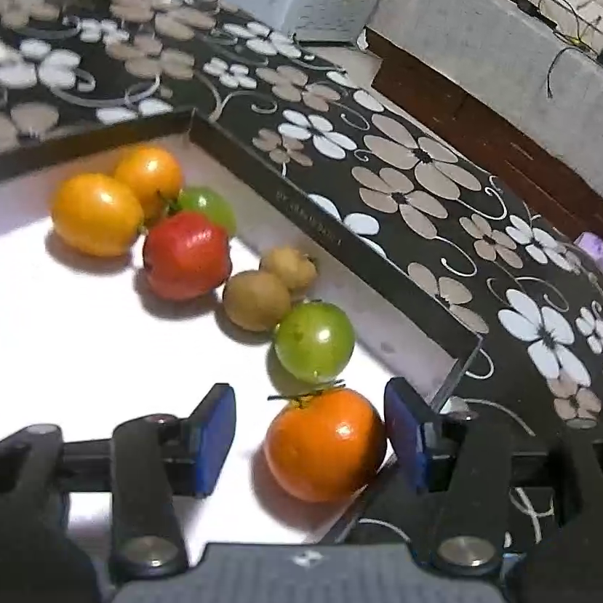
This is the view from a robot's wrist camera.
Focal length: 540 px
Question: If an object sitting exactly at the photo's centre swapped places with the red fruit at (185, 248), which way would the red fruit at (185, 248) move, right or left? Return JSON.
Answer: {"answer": "right"}

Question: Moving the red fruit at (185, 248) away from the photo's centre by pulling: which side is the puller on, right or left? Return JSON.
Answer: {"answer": "left"}

